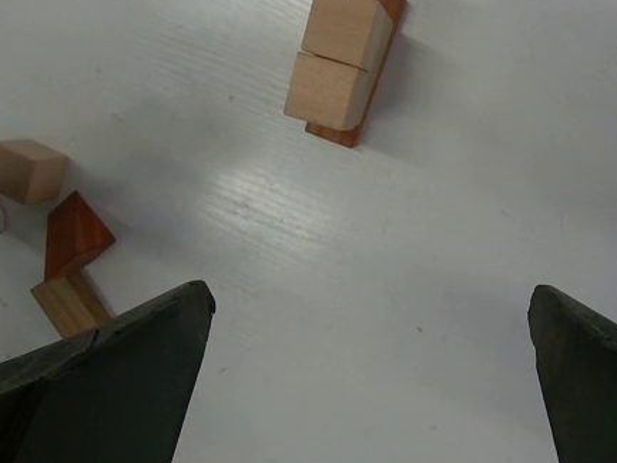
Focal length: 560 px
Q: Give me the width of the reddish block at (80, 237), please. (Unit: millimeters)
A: 38
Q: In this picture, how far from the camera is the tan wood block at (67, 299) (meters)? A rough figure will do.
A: 0.37
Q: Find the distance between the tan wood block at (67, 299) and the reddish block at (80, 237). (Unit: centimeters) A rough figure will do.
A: 5
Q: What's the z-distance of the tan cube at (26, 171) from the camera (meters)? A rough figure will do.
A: 0.34
